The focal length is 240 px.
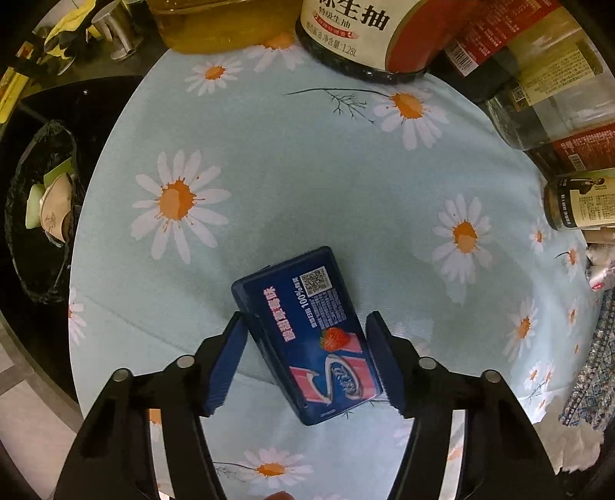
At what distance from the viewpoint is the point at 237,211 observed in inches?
4.78

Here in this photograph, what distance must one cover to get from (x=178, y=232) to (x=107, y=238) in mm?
58

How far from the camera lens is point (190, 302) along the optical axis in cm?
12.1

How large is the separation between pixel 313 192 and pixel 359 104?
67 mm

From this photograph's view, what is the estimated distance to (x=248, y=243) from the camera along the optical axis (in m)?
0.123

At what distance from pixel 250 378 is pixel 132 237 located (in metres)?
0.111

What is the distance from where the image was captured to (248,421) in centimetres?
12.9

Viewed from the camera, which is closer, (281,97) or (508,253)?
(281,97)

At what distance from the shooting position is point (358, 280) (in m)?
0.130

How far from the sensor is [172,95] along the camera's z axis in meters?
0.110

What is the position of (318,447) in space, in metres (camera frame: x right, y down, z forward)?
(0.008, 0.142, 0.136)

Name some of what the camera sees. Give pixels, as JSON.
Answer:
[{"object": "soy sauce bottle", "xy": [361, 34]}]

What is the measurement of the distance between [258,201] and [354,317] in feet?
0.254

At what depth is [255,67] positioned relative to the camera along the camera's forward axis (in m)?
0.116

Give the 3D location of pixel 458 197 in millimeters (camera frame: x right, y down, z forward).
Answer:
(102, -41, 135)

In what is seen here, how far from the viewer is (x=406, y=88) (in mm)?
125

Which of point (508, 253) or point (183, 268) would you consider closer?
point (183, 268)
